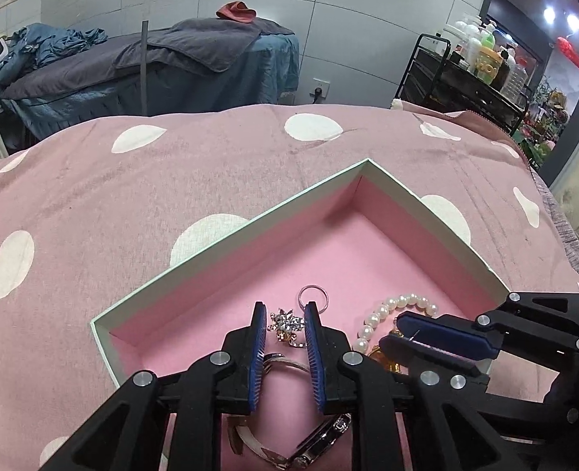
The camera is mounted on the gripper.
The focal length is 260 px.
<question>Estimate, in the real 3D scene, the distance from the crystal brooch at (285, 328) to the spot at (392, 93).</question>
<answer>~1.298 meters</answer>
<question>How far does the camera sit from the crystal brooch at (285, 328)?</question>
<answer>~0.144 meters</answer>
<question>Need the farther of the spot at (423, 105) and the spot at (426, 252) from the camera.</question>
<answer>the spot at (423, 105)</answer>
<question>How far is the spot at (392, 93) beyond the spot at (259, 125) as seen from the camera?</question>
<answer>~0.783 meters</answer>
<question>what is distance of the spot at (470, 340) to the camera</question>
<answer>~0.091 meters</answer>
<question>distance from camera to the spot at (339, 319)?</question>
<answer>~0.152 meters</answer>
